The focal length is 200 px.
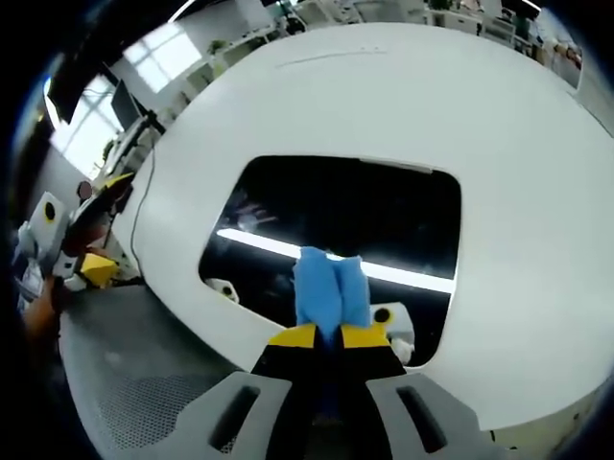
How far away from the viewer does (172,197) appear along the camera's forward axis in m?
0.28

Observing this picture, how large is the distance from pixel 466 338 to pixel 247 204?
0.742ft

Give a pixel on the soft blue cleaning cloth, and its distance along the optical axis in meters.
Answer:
(329, 290), 0.108 meters

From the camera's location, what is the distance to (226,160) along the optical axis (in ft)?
0.84

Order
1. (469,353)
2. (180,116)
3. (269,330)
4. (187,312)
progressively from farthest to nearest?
(180,116) > (187,312) > (269,330) > (469,353)

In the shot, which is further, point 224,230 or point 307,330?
point 224,230

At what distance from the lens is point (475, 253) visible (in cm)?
11.9

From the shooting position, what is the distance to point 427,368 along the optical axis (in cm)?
9.9

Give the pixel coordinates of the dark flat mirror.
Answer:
[336, 216]

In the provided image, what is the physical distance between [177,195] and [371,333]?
33.4cm

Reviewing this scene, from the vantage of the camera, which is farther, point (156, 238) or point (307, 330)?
point (156, 238)

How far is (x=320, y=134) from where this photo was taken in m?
0.21

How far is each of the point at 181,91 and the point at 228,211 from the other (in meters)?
5.16

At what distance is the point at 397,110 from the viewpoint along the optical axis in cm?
19.9

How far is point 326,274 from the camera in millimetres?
111

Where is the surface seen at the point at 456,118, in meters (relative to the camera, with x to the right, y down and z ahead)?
(0.166, -0.141, 0.171)

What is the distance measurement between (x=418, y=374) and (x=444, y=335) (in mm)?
71

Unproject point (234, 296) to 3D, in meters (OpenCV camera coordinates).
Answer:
(-0.073, 0.054, 0.161)

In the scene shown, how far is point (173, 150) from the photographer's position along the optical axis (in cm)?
37.9
